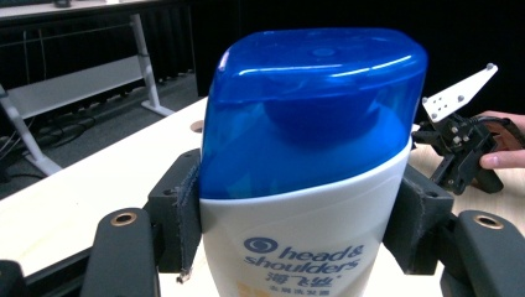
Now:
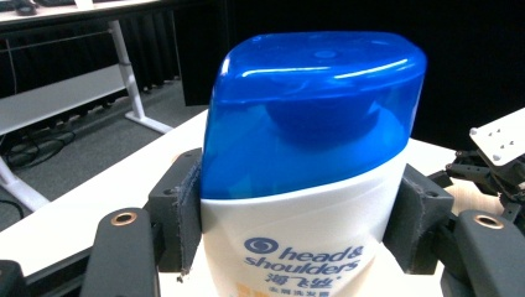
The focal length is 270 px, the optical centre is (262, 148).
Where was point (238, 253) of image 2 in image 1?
moved
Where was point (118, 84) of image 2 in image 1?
[136, 74]
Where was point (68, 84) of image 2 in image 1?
[92, 72]
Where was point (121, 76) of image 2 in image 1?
[140, 66]
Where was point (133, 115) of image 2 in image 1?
[148, 104]
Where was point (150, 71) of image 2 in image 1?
[166, 63]
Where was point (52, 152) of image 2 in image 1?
[75, 135]
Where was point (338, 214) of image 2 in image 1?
moved
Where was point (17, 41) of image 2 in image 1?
[48, 31]
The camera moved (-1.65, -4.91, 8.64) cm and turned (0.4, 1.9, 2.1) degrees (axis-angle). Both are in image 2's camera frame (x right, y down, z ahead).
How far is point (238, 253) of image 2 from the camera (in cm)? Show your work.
Match in image 1: it moved, so can't triangulate
Depth: about 7.6 cm
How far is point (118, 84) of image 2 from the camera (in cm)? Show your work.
Match in image 1: (136, 74)
Lens distortion: small
Corrected for the turn = (136, 74) rotated by (-0.4, -1.9, -2.1) degrees = (123, 80)
Parallax in x = 123 - 118 = 5 px, too small to triangulate
Depth: about 158.9 cm
